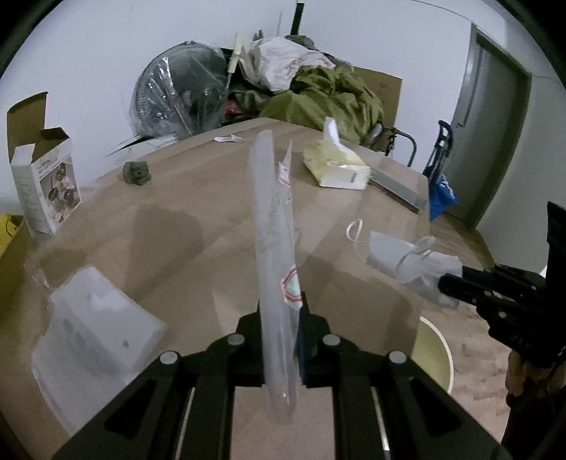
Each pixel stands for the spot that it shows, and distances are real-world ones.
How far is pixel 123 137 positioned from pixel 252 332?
791 mm

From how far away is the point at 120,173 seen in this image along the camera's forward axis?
1.125ft

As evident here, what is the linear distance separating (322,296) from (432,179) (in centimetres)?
122.8

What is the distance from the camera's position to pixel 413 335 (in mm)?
180

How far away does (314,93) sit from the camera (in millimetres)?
691

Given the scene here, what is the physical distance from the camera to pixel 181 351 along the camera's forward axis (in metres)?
0.147

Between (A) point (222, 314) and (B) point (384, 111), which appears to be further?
(B) point (384, 111)

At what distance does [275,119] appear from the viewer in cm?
70.0

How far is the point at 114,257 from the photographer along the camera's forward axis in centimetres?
20.1

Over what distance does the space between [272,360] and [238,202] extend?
25.7 centimetres

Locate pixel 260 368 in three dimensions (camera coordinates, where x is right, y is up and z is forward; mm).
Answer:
(-7, -46, 68)

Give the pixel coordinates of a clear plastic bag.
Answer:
(274, 255)

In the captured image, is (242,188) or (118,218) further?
(242,188)

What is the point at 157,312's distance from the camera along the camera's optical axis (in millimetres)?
168

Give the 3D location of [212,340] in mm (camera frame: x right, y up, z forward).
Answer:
(-56, -83, 160)

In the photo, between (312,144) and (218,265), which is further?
(312,144)

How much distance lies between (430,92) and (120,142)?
2.152 meters

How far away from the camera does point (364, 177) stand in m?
0.358
